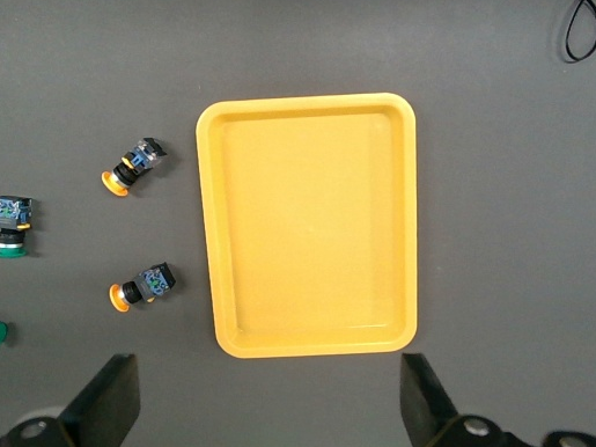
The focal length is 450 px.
### What's the range from the camera to pixel [129, 59]?
549 mm, roughly.

### What's the range from the camera to pixel [523, 33]?
Around 541 mm.

### Give the depth of pixel [178, 202] relative to the camera.
Roughly 588 mm.

### How far off is pixel [539, 313] from pixel [210, 281]?
Approximately 453 mm.

